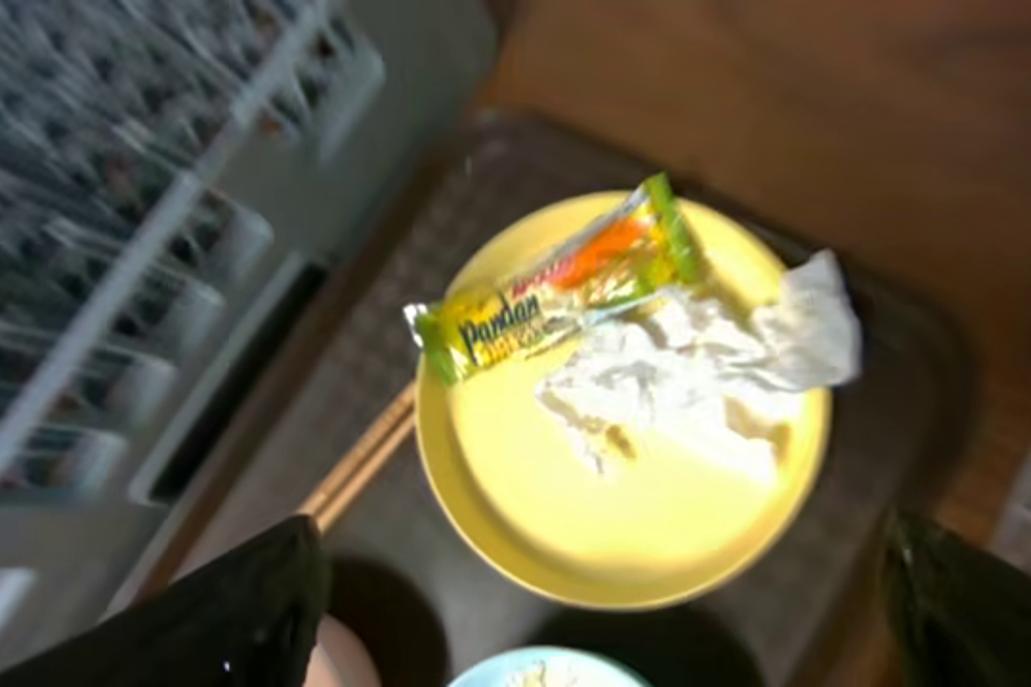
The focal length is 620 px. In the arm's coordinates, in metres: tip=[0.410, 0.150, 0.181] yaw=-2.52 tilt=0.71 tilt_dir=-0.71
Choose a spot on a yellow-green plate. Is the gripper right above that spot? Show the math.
Yellow-green plate: pixel (642, 516)
Going straight down, the gripper lands at: (677, 527)
Error right in the picture ≈ -0.015 m
Error up in the picture ≈ 0.005 m
Picture right, in the arm's axes = (cos(yaw), sin(yaw)) = (cos(-2.52), sin(-2.52)) = (-0.813, -0.582)
Picture up, in the arm's axes = (-sin(yaw), cos(yaw)) = (0.582, -0.813)
Move = error right × picture right + error up × picture up = -0.015 × (-0.813, -0.582) + 0.005 × (0.582, -0.813) = (0.015, 0.005) m
Goal = tip + move = (0.410, 0.150) + (0.015, 0.005) = (0.425, 0.155) m
Length of the move = √(0.015² + 0.005²) = 0.016 m
Lined up (within 0.02 m)? 0.016 < 0.02, so yes
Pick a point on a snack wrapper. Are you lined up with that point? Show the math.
Snack wrapper: pixel (554, 287)
Going straight down, the gripper lands at: (677, 527)
Error right in the picture ≈ -0.052 m
Error up in the picture ≈ 0.109 m
Picture right, in the arm's axes = (cos(yaw), sin(yaw)) = (cos(-2.52), sin(-2.52)) = (-0.813, -0.582)
Picture up, in the arm's axes = (-sin(yaw), cos(yaw)) = (0.582, -0.813)
Move = error right × picture right + error up × picture up = -0.052 × (-0.813, -0.582) + 0.109 × (0.582, -0.813) = (0.106, -0.058) m
Goal = tip + move = (0.410, 0.150) + (0.106, -0.058) = (0.516, 0.092) m
Length of the move = √(0.106² + (-0.058)²) = 0.121 m
Lined up (within 0.02 m)? 0.121 ≥ 0.02, so no
